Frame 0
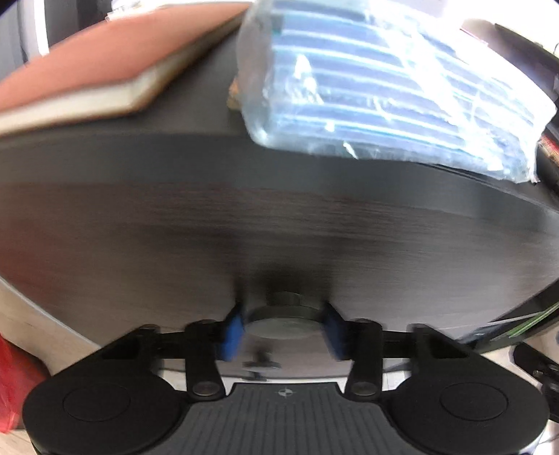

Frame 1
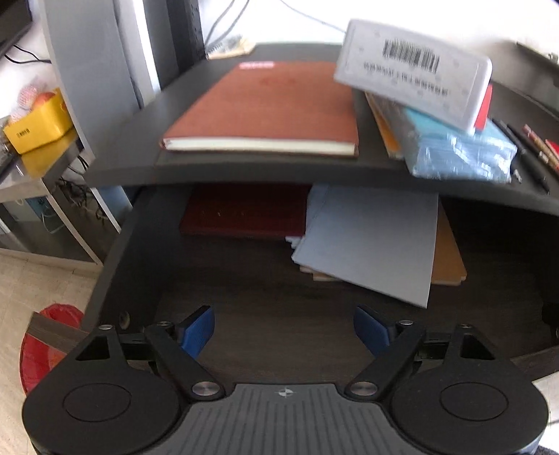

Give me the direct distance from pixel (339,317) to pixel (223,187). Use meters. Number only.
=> 0.206
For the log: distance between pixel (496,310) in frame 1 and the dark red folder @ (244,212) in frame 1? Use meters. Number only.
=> 0.320
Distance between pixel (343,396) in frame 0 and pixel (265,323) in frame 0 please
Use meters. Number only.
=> 0.069
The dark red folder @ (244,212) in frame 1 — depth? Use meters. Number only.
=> 0.302
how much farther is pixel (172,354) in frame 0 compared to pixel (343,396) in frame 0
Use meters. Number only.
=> 0.034
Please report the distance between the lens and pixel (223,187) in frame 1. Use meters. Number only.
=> 0.330
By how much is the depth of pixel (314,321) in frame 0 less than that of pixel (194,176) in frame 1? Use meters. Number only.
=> 0.061
